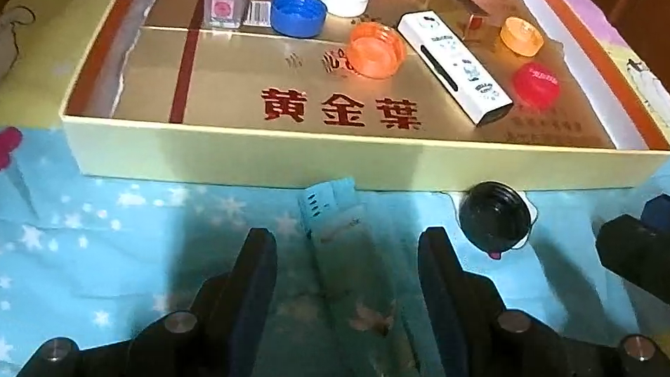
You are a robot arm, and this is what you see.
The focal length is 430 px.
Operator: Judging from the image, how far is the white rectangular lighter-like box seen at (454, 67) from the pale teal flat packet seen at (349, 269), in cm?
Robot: 12.6 cm or so.
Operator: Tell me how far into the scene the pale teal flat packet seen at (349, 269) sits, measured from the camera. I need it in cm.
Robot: Looks like 14.2 cm.
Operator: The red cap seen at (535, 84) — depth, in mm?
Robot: About 237 mm from the camera.
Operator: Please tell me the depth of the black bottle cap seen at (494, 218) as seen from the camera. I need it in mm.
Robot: 166 mm or so.
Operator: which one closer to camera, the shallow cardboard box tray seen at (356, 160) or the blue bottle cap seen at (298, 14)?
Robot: The shallow cardboard box tray, by the look of it.
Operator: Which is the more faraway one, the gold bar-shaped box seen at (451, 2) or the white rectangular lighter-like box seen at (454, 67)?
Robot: The gold bar-shaped box sits farther back.
